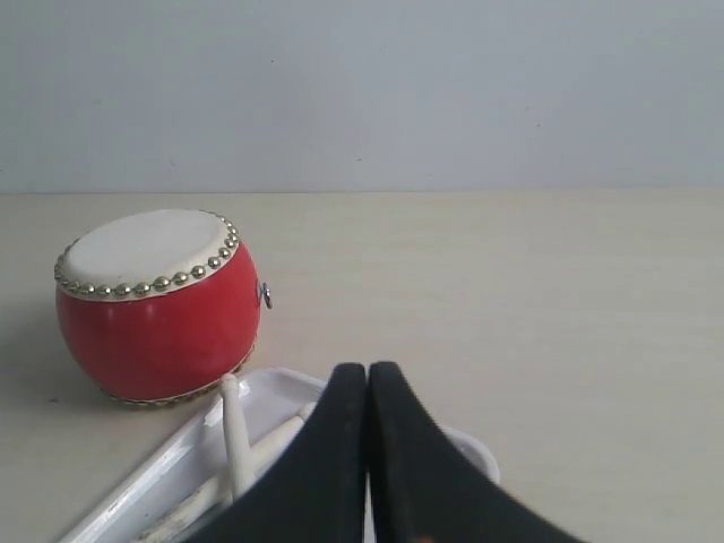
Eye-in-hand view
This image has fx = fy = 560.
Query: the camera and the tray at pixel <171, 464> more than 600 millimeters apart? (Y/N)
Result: N
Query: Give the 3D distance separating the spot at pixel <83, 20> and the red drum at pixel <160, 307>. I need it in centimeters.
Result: 46.9 centimeters
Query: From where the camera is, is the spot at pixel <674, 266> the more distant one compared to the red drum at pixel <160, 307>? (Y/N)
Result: Y
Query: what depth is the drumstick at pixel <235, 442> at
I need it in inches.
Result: 13.0 inches
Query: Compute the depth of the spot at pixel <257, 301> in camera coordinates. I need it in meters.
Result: 0.421 meters
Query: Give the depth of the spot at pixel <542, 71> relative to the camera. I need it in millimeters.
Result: 607 millimeters
